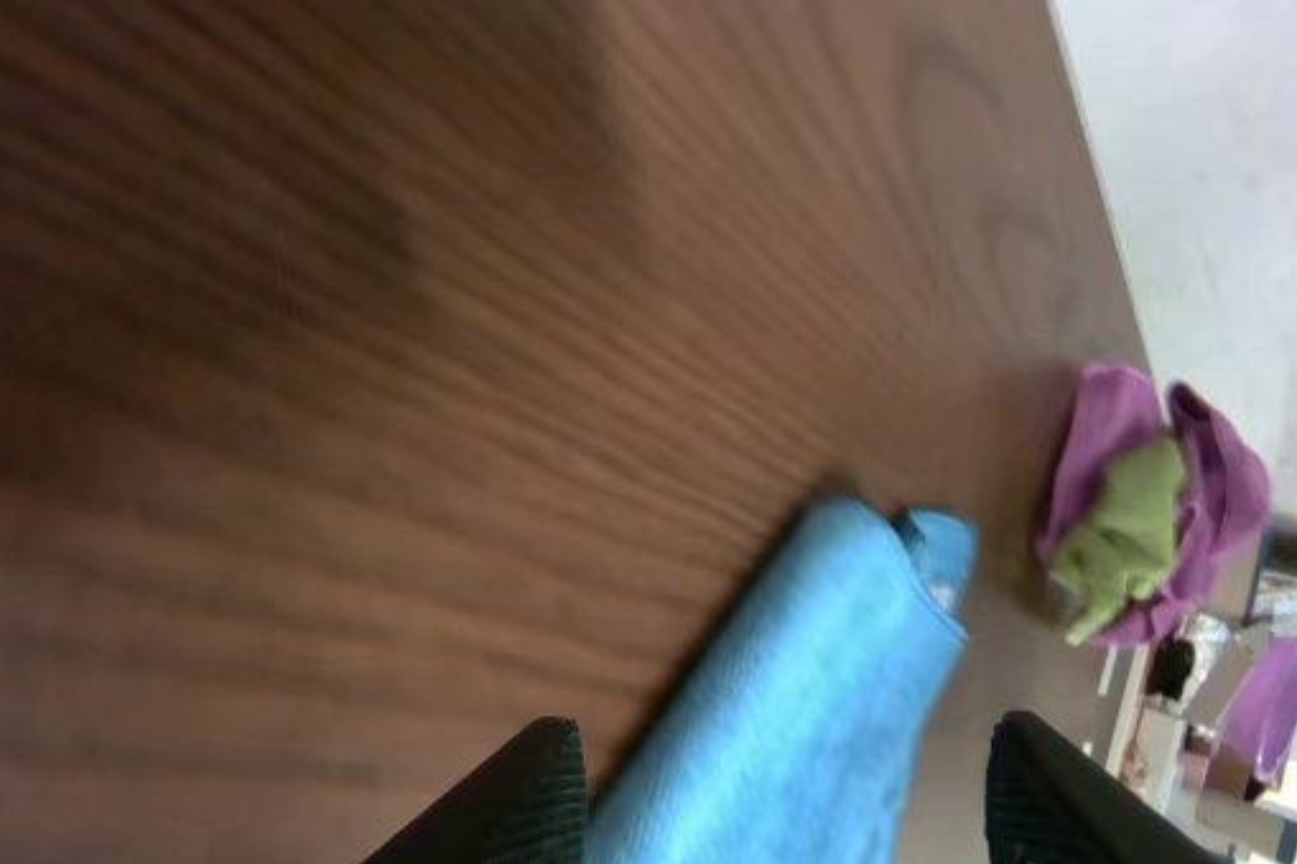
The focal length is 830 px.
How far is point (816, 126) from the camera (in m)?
0.23
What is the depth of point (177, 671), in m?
0.12
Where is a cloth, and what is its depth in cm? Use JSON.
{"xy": [1117, 549], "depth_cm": 51.3}
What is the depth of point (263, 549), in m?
0.13
